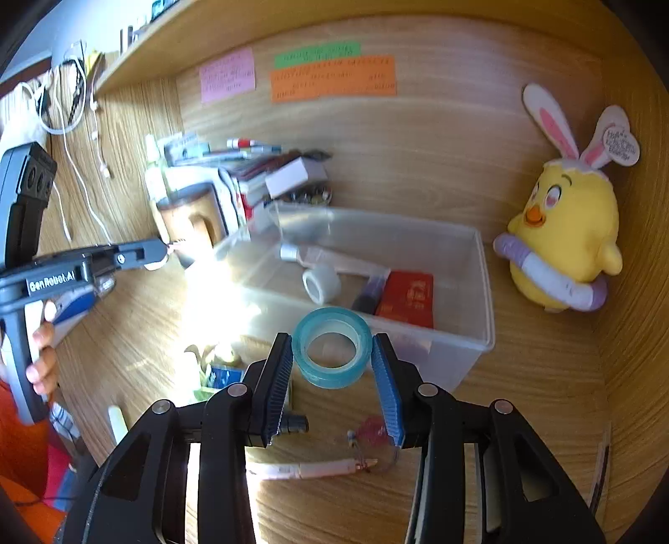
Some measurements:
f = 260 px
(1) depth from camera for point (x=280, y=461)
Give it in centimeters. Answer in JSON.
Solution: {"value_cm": 15.4}
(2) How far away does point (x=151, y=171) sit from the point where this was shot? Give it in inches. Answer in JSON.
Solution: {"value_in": 12.4}
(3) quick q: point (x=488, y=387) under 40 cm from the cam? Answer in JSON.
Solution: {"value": true}
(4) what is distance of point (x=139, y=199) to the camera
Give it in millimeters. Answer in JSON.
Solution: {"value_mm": 410}
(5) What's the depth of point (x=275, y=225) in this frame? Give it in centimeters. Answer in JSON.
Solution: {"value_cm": 33.9}
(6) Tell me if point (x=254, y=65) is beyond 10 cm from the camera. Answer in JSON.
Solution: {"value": true}
